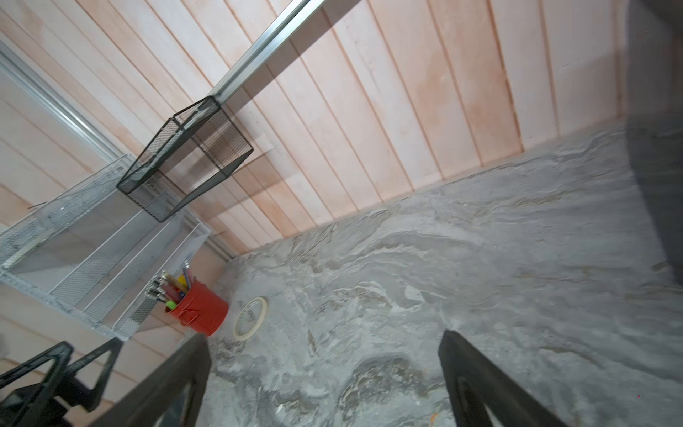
Q: Of pixel (316, 240) and pixel (594, 35), which lies nearer to the camera?
A: pixel (594, 35)
Q: Does pixel (337, 355) lie farther from the camera than pixel (504, 355)?
A: yes
Q: Who's closer to the camera, pixel (274, 299) or pixel (175, 233)?
A: pixel (274, 299)
Q: I want to know how far pixel (45, 359) is from the camera.
A: around 24.6 cm
Q: How far is it from pixel (45, 359) over to pixel (175, 233)?
A: around 49.7 cm
Q: What distance separates pixel (316, 240) from pixel (274, 299)?
A: around 17.2 cm
